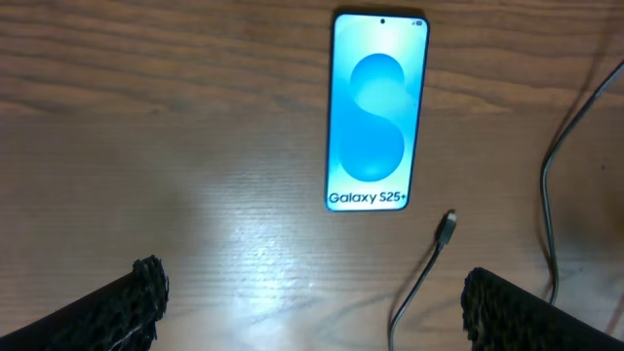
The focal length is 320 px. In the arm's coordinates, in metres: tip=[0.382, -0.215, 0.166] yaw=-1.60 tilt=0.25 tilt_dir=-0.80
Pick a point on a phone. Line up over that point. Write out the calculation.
Phone: pixel (380, 42)
Where the gripper would land: (275, 159)
Error right in the picture: about 0.079 m
Error up in the picture: about 0.090 m
Picture right, in the arm's axes = (cos(yaw), sin(yaw)) = (cos(-1.60), sin(-1.60)) = (-0.029, -1.000)
Picture up, in the arm's axes = (-sin(yaw), cos(yaw)) = (1.000, -0.029)
Move = error right * picture right + error up * picture up = 0.079 * (-0.029, -1.000) + 0.090 * (1.000, -0.029) = (0.088, -0.082) m
Target = tip + move = (0.382, -0.215) + (0.088, -0.082) = (0.470, -0.297) m
Distance to move = sqrt(0.088^2 + (-0.082)^2) = 0.120 m
Already lined up (within 0.02 m)? 0.120 >= 0.02, so no
